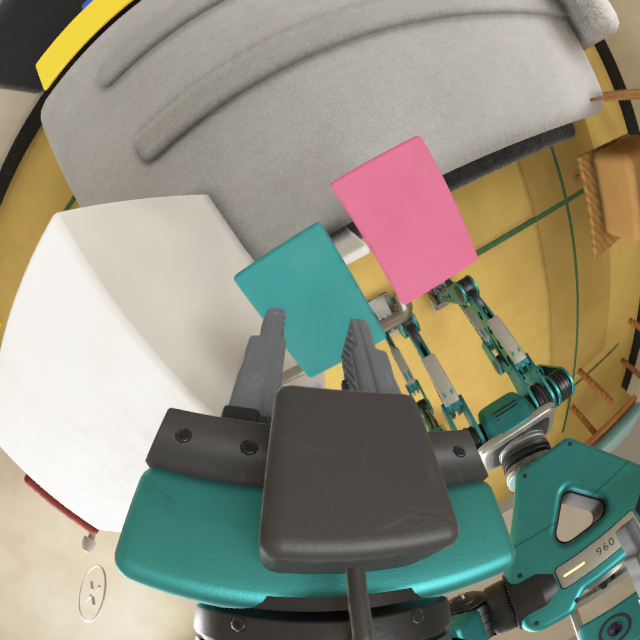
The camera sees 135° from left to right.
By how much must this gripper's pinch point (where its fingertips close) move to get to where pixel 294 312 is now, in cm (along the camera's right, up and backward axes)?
(-1.5, 1.3, -3.1)

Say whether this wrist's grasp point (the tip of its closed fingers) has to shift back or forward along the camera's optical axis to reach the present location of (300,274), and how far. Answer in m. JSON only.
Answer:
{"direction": "forward", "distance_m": 0.019}

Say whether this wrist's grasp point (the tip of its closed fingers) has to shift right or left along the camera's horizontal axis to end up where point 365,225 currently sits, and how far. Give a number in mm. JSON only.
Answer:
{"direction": "right", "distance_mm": 32}

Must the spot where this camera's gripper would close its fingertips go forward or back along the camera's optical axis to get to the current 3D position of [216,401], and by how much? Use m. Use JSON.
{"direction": "forward", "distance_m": 0.106}

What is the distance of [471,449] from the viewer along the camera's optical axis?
6.9cm

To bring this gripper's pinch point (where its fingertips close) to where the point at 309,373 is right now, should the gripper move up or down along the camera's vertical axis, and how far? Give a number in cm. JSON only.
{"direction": "down", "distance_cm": 3.4}

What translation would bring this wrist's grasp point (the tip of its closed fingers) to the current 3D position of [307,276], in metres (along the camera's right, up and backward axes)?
(-0.005, 0.037, -0.020)

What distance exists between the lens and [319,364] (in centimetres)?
20.9

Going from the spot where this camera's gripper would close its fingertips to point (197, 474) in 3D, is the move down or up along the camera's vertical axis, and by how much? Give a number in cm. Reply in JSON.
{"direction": "down", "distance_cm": 2.8}

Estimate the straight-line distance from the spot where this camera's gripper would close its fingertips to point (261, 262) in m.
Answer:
0.06

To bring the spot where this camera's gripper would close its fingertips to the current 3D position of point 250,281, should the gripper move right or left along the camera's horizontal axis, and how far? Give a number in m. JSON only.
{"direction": "left", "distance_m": 0.044}

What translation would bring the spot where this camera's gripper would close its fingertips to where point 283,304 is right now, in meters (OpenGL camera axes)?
(-0.022, 0.019, -0.028)

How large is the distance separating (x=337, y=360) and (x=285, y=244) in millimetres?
95

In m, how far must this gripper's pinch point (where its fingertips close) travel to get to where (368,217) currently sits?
0.08

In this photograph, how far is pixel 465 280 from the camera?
687mm

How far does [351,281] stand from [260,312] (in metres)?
0.07

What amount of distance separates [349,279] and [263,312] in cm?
6.4

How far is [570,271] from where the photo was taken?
44.08 inches

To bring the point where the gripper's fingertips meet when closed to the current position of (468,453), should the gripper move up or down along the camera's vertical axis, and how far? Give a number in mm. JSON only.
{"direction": "down", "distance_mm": 33}

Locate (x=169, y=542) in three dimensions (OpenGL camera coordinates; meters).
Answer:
(-0.030, -0.044, -0.036)
